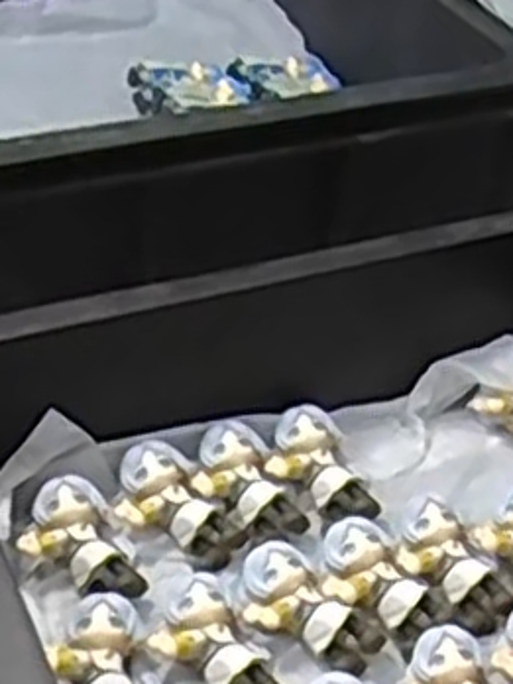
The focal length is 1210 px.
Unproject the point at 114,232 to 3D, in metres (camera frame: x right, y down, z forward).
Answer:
(-0.068, -0.052, 0.605)

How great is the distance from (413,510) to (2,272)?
23.0 cm

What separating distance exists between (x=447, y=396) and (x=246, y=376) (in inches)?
4.23

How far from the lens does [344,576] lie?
489 millimetres

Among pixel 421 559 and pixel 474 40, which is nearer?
pixel 421 559

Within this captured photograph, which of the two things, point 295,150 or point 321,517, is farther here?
point 295,150

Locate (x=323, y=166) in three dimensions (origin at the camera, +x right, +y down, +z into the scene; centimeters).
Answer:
(3.4, -8.8, 61.8)

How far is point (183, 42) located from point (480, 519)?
516 mm

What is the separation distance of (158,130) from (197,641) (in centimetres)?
24.7

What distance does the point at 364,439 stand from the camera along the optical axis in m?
0.579

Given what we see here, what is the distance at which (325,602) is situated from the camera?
46.9 cm

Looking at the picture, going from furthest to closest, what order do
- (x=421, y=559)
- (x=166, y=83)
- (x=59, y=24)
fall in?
(x=59, y=24) > (x=166, y=83) > (x=421, y=559)

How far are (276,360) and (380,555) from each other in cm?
16.4

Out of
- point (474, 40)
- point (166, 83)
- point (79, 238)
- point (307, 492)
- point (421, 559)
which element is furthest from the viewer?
point (166, 83)

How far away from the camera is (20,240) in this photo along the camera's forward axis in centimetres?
59.1

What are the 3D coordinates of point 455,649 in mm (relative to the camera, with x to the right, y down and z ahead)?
(74, 116, 444)

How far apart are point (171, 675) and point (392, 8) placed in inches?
19.04

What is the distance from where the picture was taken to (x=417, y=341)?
61.5 centimetres

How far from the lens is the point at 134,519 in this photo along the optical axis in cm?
50.7

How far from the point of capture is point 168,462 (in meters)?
0.525

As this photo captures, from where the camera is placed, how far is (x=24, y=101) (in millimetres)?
847

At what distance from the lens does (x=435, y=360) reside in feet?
1.977

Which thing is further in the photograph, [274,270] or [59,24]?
[59,24]
